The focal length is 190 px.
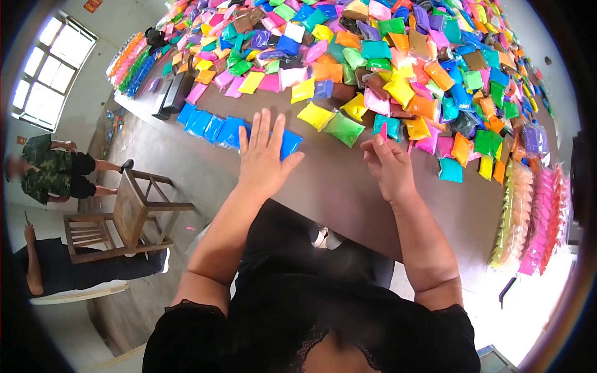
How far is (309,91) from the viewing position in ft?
1.184

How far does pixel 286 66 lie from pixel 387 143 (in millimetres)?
286

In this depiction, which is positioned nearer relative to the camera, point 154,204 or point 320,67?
point 320,67

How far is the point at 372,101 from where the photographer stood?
32.9cm

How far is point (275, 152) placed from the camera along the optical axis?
1.109 ft

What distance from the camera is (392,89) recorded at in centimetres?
29.8

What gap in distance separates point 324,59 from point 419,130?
0.257 metres

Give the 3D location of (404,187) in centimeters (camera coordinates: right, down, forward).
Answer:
(17.0, 1.2, 26.4)

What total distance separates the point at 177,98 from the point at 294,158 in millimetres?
406

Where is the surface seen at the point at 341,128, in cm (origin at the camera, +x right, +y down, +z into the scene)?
(9.0, -10.0, 35.4)

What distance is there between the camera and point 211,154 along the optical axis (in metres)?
1.081

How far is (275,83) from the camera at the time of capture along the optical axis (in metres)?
0.405

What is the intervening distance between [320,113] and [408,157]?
191mm

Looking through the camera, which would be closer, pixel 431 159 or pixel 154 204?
pixel 431 159

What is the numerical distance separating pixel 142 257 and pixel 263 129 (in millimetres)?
1583

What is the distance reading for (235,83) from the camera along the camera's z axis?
16.82 inches

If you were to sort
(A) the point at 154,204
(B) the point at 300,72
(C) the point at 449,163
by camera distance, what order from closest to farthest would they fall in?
(C) the point at 449,163
(B) the point at 300,72
(A) the point at 154,204

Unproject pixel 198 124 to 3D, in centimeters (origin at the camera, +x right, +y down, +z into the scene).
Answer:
(-25.5, -14.7, 43.7)

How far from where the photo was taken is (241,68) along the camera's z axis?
0.410 metres

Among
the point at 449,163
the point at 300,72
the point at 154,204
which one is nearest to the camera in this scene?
the point at 449,163

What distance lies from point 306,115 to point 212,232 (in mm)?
289

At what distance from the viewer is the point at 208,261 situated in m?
0.279

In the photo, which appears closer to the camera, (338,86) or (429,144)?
(429,144)
